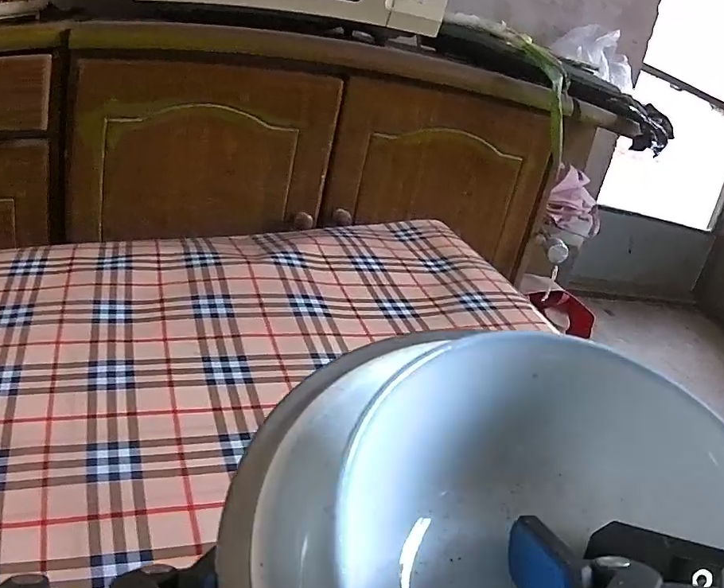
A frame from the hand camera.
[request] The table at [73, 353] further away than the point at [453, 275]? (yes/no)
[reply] no
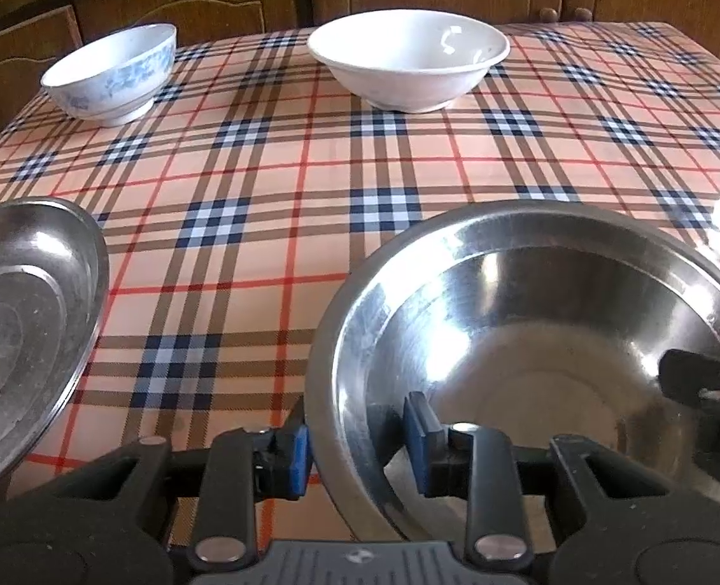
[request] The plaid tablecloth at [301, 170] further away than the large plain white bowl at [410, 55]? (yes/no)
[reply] no
